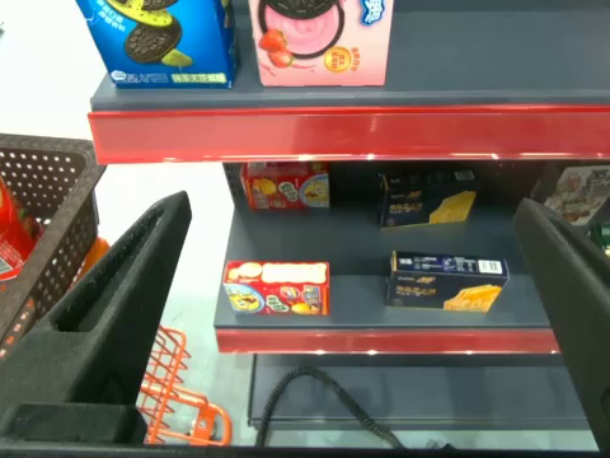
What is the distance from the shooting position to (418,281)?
0.550m

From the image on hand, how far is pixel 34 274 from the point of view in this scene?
28.1cm

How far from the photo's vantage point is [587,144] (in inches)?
10.72

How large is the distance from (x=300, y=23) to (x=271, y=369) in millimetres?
781

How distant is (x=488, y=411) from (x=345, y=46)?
0.856 m

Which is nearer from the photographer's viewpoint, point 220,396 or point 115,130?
point 115,130

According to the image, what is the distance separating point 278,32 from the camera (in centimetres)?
24.2

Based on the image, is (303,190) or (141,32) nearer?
(141,32)

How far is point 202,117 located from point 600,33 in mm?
297

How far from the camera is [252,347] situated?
59.7cm

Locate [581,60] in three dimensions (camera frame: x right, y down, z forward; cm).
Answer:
(19.2, -11.7, 28.4)

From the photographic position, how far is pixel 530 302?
1.999 ft

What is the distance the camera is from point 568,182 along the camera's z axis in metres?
0.606

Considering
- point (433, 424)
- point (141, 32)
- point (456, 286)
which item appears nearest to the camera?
point (141, 32)

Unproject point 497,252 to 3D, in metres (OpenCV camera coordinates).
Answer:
(0.302, 0.037, 0.647)

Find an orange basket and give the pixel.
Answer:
[178, 395]

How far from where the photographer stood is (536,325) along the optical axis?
588 mm

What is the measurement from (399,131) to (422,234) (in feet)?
1.419
